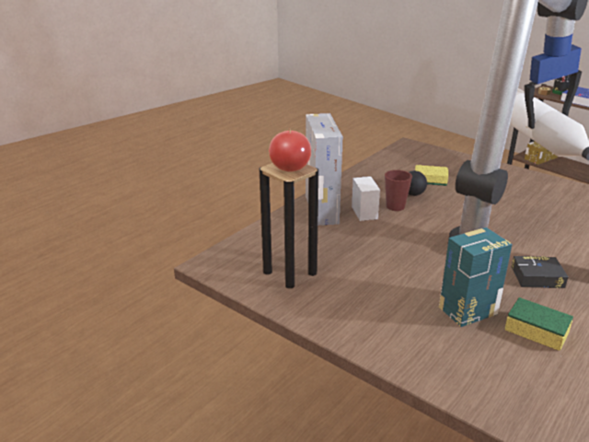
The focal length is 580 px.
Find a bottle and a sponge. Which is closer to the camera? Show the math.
Bottle: pixel (550, 129), depth ≈ 137.9 cm
Sponge: pixel (538, 323), depth ≈ 100.9 cm
Depths: 100.9 < 137.9
Answer: sponge
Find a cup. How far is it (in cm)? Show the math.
Location: (397, 189)
Endpoints: (398, 169), (398, 210)
Apparent span = 210 − 169 = 41 px
Real span ≈ 10.3 cm
Depth = focal length × real span ÷ apparent span = 580 × 10.3 ÷ 41 = 145.7 cm
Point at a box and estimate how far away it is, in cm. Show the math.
Location: (474, 275)
Endpoints: (467, 324), (482, 229)
Apparent span = √((482 − 467)² + (324 − 229)²) = 96 px
Real span ≈ 17.7 cm
Depth = focal length × real span ÷ apparent span = 580 × 17.7 ÷ 96 = 106.9 cm
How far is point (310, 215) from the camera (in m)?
1.14
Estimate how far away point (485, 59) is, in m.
3.87
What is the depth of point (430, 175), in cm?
156.7
